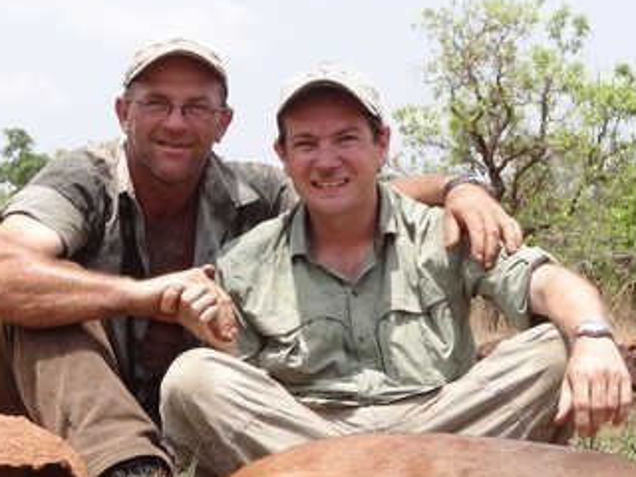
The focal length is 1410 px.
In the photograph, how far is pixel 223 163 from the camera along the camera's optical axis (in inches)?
281

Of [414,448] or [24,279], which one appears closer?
[414,448]

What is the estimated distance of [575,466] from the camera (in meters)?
4.69

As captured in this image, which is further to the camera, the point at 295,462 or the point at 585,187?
the point at 585,187

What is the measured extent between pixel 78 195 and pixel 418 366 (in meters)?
1.84

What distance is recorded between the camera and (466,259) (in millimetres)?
6086

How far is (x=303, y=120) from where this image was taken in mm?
5867

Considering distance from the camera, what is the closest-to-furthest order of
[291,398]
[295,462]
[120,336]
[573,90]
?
1. [295,462]
2. [291,398]
3. [120,336]
4. [573,90]

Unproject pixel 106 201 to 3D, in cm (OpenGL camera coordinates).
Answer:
(-101, 17, -679)

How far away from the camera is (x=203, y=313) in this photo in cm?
547

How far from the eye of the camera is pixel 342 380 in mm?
5912

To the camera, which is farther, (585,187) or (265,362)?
(585,187)

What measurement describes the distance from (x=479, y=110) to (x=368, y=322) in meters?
17.5

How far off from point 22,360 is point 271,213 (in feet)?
4.93

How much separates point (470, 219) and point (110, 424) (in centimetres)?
176

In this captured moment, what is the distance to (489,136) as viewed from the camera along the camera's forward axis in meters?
23.4

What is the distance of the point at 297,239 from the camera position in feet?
20.1

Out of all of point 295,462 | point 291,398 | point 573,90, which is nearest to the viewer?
point 295,462

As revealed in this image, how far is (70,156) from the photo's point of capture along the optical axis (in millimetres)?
6888

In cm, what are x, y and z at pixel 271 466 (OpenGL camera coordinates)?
(-16, -76, -472)

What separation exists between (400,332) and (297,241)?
0.61m

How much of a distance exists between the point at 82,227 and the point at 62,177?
262 mm

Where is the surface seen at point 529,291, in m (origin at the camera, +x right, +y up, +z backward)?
(0.88, -0.22, -5.82)
